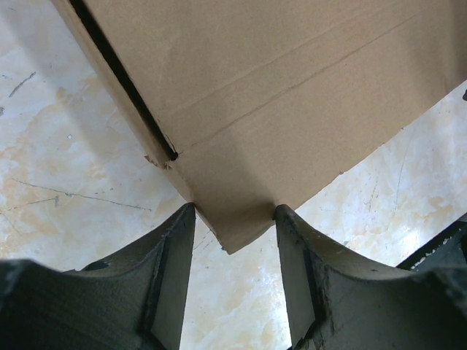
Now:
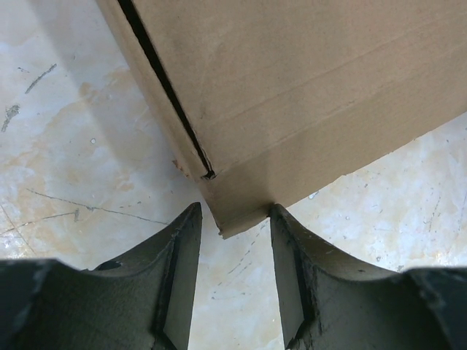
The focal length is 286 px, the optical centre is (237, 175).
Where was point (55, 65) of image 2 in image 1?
[34, 73]
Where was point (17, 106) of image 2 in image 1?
[2, 108]
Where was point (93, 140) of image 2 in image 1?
[69, 136]
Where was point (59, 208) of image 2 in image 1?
[41, 194]
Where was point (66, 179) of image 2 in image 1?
[47, 169]
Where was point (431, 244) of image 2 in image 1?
[372, 222]
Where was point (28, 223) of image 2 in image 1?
[13, 208]
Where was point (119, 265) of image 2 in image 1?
on the gripper
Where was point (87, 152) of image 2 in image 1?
[65, 146]
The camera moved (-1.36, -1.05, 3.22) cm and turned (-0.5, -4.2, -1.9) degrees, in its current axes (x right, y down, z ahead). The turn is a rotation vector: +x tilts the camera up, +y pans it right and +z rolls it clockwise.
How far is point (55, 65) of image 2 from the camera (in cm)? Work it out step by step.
Match in image 1: (34, 73)
Lens distortion: small
Corrected for the turn = (34, 73) rotated by (0.5, 4.2, 1.9) degrees = (67, 69)
Shift in x = 67 - 55 = 12 px
Pixels from centre = 67 - 237 = -170 px
Depth = (focal length · move right - pixels from centre · move ahead) / shift = (286 · (-1.36) - (-170) · 3.22) / 12 = (-388.96 - (-547.4)) / 12 = 158.44 / 12 = 13.2 cm
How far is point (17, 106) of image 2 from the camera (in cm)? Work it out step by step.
Match in image 1: (2, 108)
Lens distortion: small
Corrected for the turn = (2, 108) rotated by (0.5, 4.2, 1.9) degrees = (37, 102)
Shift in x = 37 - 17 = 20 px
Pixels from centre = 37 - 237 = -200 px
Depth = (focal length · move right - pixels from centre · move ahead) / shift = (286 · (-1.36) - (-200) · 3.22) / 20 = (-388.96 - (-644)) / 20 = 255.04 / 20 = 12.8 cm
